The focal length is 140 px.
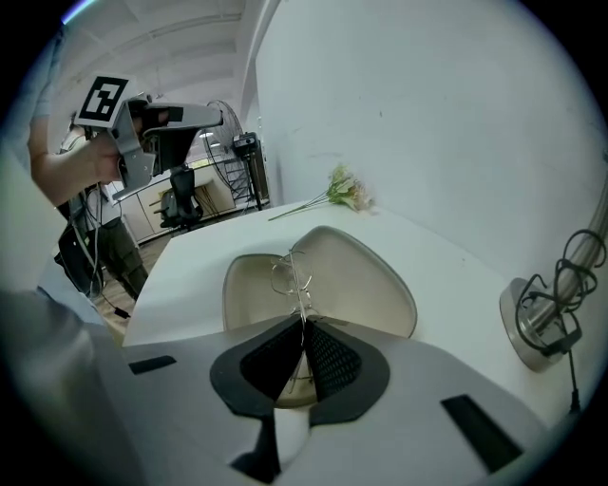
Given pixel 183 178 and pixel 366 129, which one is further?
pixel 183 178

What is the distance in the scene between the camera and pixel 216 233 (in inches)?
12.81

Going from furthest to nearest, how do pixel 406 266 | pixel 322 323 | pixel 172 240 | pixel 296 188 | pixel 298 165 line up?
pixel 296 188
pixel 298 165
pixel 172 240
pixel 406 266
pixel 322 323

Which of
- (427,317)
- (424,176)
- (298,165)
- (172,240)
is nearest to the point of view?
(427,317)

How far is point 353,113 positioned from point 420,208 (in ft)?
1.11

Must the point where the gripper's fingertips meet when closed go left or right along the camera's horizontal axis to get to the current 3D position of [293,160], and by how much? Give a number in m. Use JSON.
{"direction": "left", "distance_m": 0.072}

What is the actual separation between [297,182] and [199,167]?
216.8 cm

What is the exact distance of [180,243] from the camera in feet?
1.00

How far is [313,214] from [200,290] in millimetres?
297

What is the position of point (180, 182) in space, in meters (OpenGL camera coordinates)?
(-1.539, 0.752, -1.354)

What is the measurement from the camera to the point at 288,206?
430 mm

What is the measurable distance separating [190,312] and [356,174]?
524 mm

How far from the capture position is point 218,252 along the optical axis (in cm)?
25.8

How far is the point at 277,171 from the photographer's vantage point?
122.3cm

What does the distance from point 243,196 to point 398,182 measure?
10.180 feet

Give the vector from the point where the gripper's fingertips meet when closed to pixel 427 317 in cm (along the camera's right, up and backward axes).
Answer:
(14.7, -3.2, -1.7)

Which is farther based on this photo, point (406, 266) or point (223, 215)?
point (223, 215)

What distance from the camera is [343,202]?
0.41 meters

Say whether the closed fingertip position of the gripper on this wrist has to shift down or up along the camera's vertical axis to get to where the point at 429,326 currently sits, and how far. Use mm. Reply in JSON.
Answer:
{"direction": "down", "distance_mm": 38}

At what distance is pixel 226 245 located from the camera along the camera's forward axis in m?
0.28

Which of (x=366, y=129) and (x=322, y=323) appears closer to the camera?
(x=322, y=323)

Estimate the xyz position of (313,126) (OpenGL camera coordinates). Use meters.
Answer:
(0.034, 0.524, -0.537)

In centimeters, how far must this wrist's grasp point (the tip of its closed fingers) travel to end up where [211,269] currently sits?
18.6

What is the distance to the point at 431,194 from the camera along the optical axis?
0.786 feet

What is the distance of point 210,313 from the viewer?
0.469 feet

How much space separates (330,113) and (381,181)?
13.16 inches

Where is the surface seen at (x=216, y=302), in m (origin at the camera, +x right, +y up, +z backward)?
(-0.113, -0.074, -0.158)
